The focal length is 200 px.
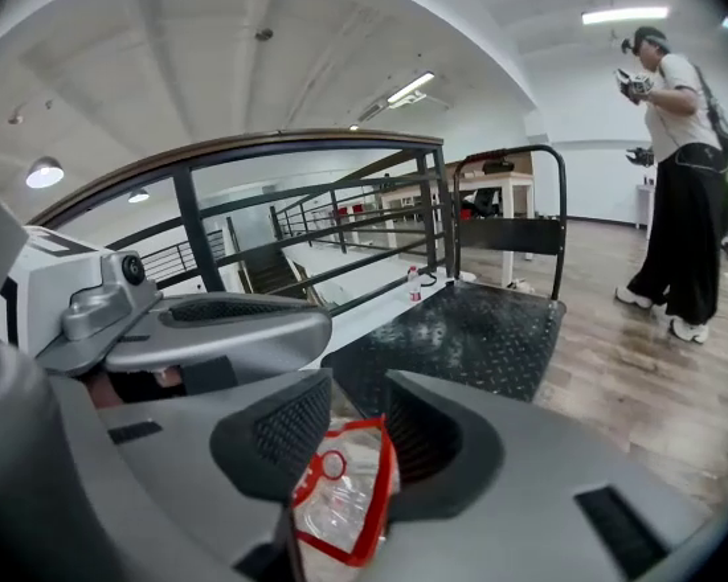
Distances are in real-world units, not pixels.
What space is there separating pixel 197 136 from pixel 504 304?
6.850 m

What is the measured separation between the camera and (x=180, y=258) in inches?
174.41

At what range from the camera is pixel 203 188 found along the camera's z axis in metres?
4.287

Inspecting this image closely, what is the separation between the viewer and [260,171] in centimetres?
496.5

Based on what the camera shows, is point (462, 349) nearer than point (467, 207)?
Yes

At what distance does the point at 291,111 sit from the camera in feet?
11.752

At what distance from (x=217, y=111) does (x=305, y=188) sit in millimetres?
5159

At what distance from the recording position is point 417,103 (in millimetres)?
3901

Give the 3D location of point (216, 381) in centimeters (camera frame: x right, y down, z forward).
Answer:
(-6.3, 4.1, 7.2)

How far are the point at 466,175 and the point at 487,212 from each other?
1.079m

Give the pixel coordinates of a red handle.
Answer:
[332,464]

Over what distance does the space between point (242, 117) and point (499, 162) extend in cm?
535.1

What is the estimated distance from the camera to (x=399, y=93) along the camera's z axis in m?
2.855

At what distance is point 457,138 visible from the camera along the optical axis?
3.740 metres

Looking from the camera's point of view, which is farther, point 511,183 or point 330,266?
point 330,266

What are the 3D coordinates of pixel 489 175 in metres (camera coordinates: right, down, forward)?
(0.775, -0.688, 0.999)

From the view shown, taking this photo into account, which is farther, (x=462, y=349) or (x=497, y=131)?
(x=497, y=131)

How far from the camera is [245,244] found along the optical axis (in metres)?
5.816
